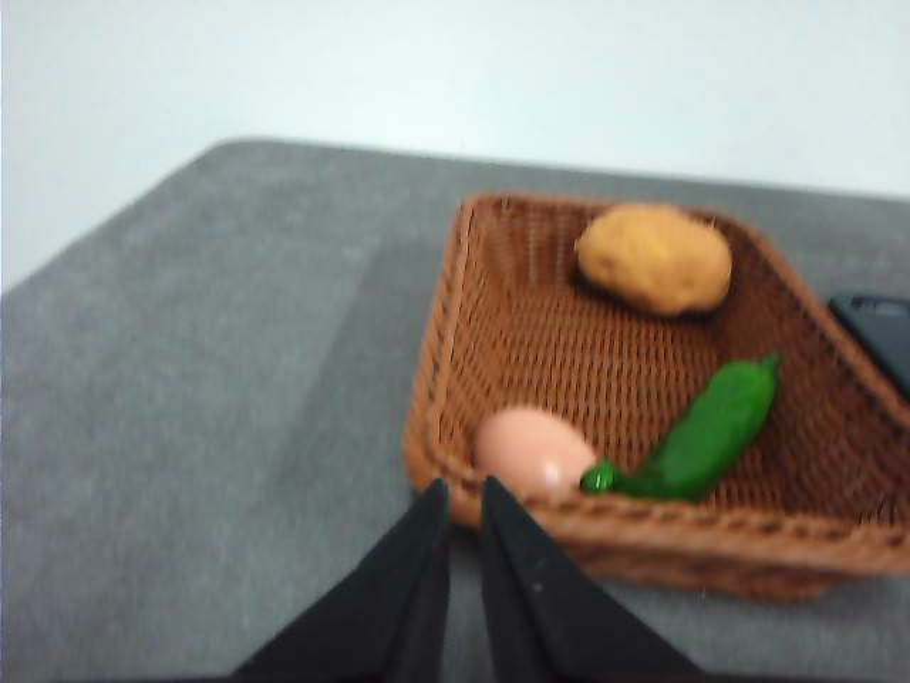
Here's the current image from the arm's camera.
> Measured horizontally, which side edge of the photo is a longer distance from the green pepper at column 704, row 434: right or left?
left
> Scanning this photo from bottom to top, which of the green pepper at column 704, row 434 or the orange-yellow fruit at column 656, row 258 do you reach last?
the orange-yellow fruit
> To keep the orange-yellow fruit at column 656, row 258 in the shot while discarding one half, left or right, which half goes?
left
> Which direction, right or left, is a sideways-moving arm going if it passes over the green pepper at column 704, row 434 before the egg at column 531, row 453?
left
